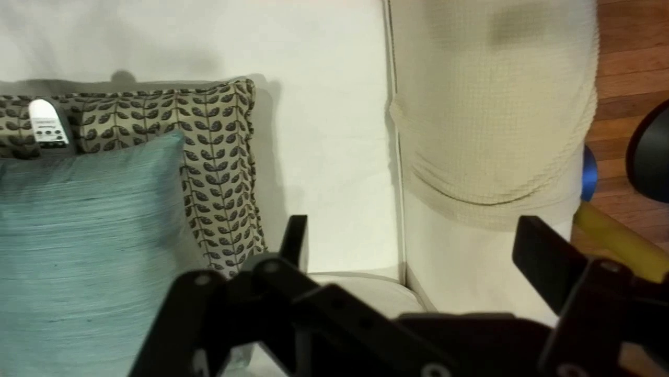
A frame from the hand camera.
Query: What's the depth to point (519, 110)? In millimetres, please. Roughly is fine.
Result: 488
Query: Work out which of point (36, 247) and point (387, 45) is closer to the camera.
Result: point (36, 247)
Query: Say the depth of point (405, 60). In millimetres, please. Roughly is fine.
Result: 612
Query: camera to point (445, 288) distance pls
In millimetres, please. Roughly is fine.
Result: 674
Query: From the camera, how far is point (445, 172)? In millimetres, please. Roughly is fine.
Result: 578
